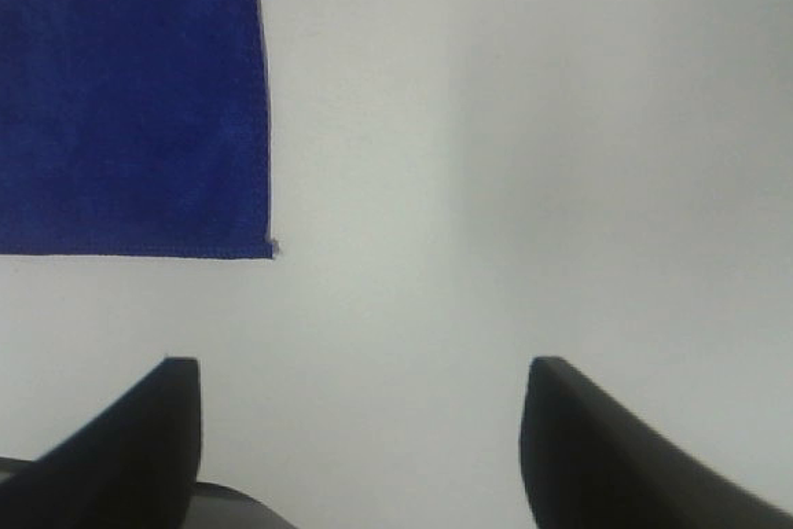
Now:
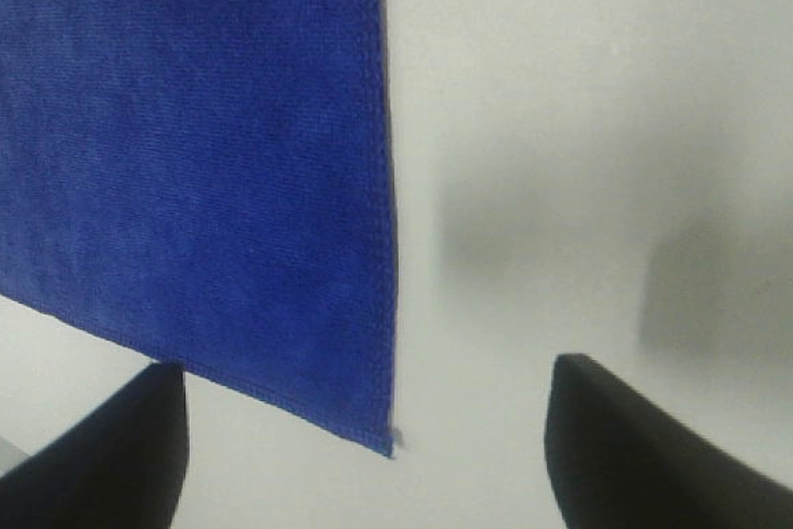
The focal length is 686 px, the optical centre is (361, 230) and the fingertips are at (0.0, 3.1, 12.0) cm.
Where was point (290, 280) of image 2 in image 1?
[179, 138]
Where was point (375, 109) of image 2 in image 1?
out of view
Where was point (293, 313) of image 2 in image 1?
[182, 167]
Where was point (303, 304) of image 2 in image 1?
[191, 155]
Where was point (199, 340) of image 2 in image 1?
[85, 220]
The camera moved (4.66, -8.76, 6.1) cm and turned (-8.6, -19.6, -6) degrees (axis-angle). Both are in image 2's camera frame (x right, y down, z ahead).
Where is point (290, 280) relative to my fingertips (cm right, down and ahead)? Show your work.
Same point in image 1: (179, 138)
Lens distortion: small
Without the rotation = (179, 138) rotated by (8.6, 19.6, 6) degrees = (432, 27)
Shift in y = 27 - 280 = -253 px
Pixels from centre = 27 - 230 = -203 px
Depth = (focal length · move down - pixels from centre · move ahead) / shift = (686 · (-8.76) - (-203) · 6.1) / (-253) = (-6009.36 - (-1238.3)) / (-253) = -4771.06 / (-253) = 18.9 cm
Right of the camera = (x - centre x) · depth / focal length = (290 - 361) · 18.9 / 686 = -2.0 cm
Down from the camera = (y - centre y) · depth / focal length = (280 - 230) · 18.9 / 686 = 1.4 cm
From the fingertips = (right, down, depth) - fingertips = (-2.0, 1.4, 18.9) - (0.0, 3.1, 12.0) = (-2.0, -1.7, 6.9) cm
Between the fingers? no
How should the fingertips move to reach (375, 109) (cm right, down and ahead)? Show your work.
Same point in image 1: out of view, so can't triangulate
Depth ≈ 15.2 cm
Right of the camera = (x - centre x) · depth / focal length = (375 - 361) · 15.2 / 686 = 0.3 cm
Down from the camera = (y - centre y) · depth / focal length = (109 - 230) · 15.2 / 686 = -2.7 cm
From the fingertips = (right, down, depth) - fingertips = (0.3, -2.7, 15.2) - (0.0, 3.1, 12.0) = (0.3, -5.8, 3.2) cm
Between the fingers? no
